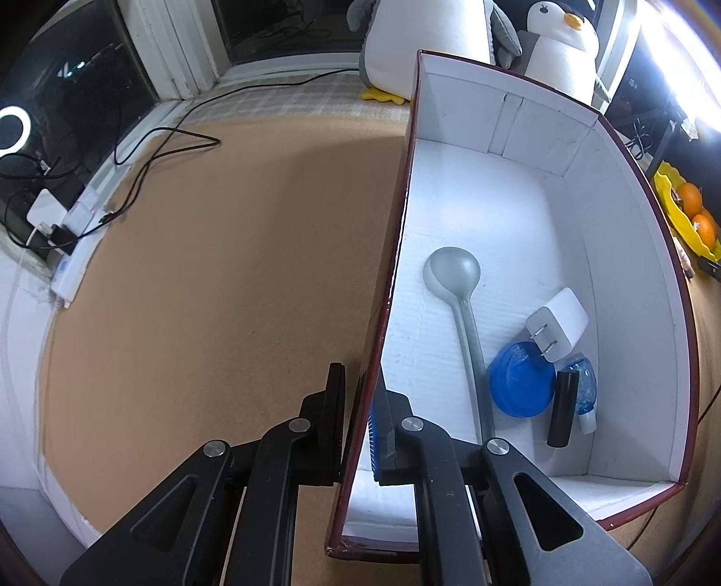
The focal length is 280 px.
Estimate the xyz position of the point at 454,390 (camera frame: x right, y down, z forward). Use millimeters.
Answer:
(62, 57, 159)

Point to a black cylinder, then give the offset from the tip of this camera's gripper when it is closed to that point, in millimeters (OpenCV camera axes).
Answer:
(563, 408), offset (137, 37, 3)

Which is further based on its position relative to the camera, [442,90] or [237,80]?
[237,80]

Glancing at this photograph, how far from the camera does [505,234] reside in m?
0.201

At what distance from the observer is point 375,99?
290 millimetres

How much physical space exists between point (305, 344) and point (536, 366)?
152 mm

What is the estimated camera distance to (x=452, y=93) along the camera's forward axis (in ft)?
0.624

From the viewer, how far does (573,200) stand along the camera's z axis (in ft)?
0.699

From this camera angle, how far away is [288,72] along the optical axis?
1.140ft

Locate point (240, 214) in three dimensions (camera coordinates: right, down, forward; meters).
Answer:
(-0.101, -0.076, 0.222)

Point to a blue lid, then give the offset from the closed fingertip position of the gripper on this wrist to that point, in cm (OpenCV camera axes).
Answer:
(523, 383), offset (10.4, 1.7, 1.2)

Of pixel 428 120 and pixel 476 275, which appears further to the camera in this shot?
pixel 428 120

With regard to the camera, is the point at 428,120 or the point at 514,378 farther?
the point at 428,120

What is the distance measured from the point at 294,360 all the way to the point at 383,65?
339 mm

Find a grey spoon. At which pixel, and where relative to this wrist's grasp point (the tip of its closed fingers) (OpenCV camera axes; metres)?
(455, 280), offset (0.069, -0.048, 0.051)

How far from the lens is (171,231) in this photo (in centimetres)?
22.2

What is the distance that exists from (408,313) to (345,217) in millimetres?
92

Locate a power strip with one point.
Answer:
(72, 253)

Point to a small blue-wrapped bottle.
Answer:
[586, 392]

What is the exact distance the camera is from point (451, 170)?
0.752ft

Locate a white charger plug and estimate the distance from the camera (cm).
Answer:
(559,325), 13.7 cm

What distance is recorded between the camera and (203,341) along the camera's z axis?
17.9 centimetres

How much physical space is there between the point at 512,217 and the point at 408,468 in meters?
0.223
